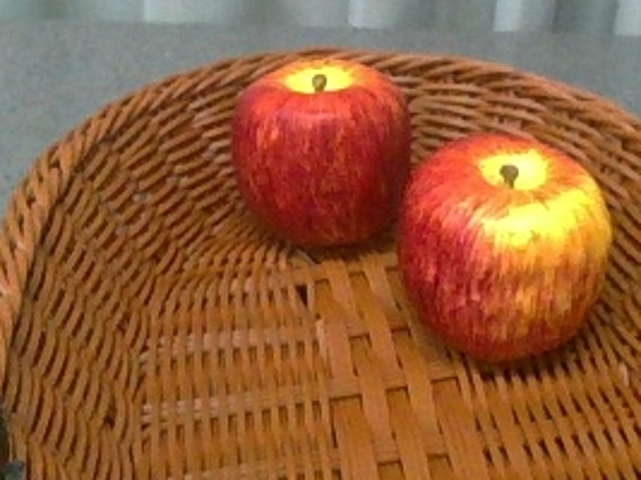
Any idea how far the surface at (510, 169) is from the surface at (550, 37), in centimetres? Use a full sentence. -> The distance of the surface at (510, 169) from the surface at (550, 37) is about 37.4 centimetres.
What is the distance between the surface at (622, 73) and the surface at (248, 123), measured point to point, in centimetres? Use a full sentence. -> Measured point to point, the surface at (622, 73) and the surface at (248, 123) are 33.4 centimetres apart.
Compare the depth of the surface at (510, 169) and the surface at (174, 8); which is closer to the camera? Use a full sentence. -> The surface at (510, 169) and the surface at (174, 8) differ in depth, and the closer of them is the surface at (510, 169).
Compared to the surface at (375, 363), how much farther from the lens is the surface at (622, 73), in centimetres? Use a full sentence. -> From the camera, the surface at (622, 73) is more distant than the surface at (375, 363) by 26.9 centimetres.
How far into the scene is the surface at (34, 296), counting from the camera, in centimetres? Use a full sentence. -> The camera sees the surface at (34, 296) at a depth of 28.2 centimetres.
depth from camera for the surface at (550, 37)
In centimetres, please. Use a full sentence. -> The estimated depth of the surface at (550, 37) from the camera is 65.4 centimetres.
